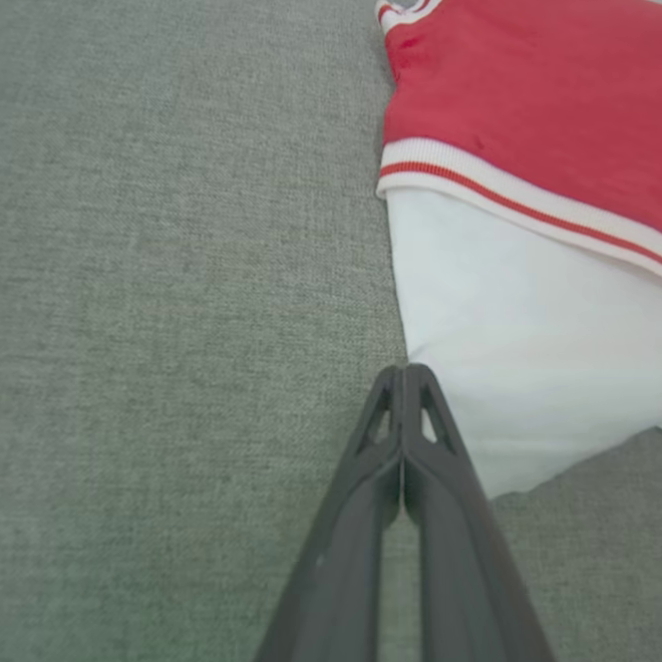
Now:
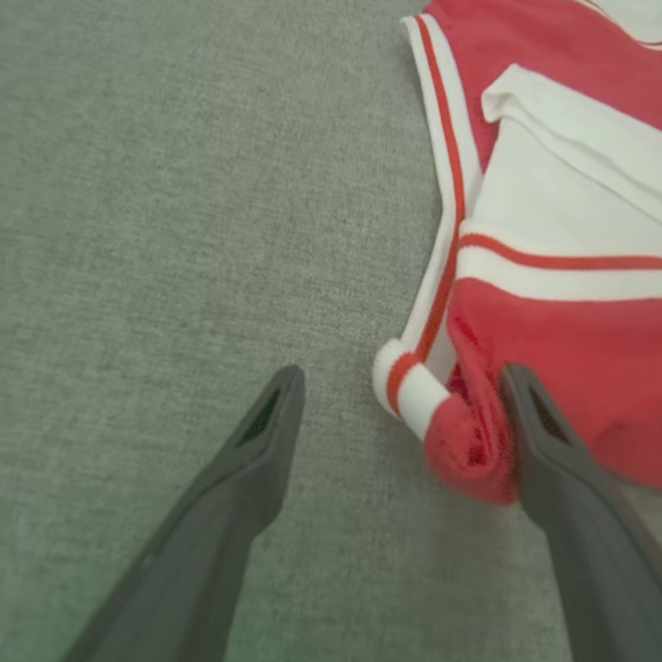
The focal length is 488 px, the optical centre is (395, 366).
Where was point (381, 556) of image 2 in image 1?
[278, 280]
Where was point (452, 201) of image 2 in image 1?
moved
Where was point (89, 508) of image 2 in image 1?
[42, 250]
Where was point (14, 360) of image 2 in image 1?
out of view
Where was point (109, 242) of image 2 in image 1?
[47, 87]
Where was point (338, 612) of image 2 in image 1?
[246, 315]
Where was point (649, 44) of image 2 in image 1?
out of view
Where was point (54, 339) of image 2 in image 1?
[7, 147]
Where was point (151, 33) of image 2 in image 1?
out of view
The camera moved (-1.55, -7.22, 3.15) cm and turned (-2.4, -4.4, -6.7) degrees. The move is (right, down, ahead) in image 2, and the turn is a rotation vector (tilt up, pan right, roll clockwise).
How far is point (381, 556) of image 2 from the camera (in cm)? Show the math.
In image 1: (278, 280)
Lens distortion: small
Without the rotation = (278, 280) rotated by (2.4, 4.4, 6.7) degrees = (328, 249)
Parallax in y = 249 - 556 = -307 px
Pixels from centre = 249 - 366 = -117 px
Depth = (focal length × move down - pixels from centre × move ahead) / parallax = (488 × (-7.22) - (-117) × 3.15) / (-307) = (-3523.36 - (-368.55)) / (-307) = -3154.81 / (-307) = 10.3 cm
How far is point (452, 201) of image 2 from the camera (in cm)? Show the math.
In image 1: it moved, so can't triangulate
Depth ≈ 14.0 cm
